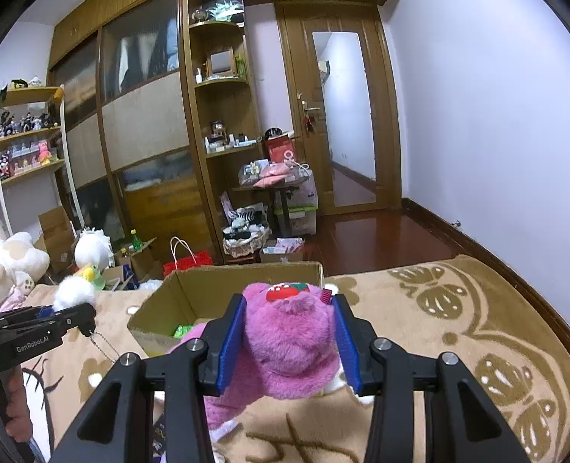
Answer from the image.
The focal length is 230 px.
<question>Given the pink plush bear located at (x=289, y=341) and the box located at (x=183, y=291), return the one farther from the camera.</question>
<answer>box</answer>
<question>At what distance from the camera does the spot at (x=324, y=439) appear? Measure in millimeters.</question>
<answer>173</answer>
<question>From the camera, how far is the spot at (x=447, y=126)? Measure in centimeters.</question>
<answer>114.8</answer>
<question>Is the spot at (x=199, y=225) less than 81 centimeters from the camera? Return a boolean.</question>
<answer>False</answer>
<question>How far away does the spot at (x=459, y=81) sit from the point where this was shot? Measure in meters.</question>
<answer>0.870</answer>
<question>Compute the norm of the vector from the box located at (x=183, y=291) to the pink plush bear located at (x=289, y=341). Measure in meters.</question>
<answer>0.336</answer>
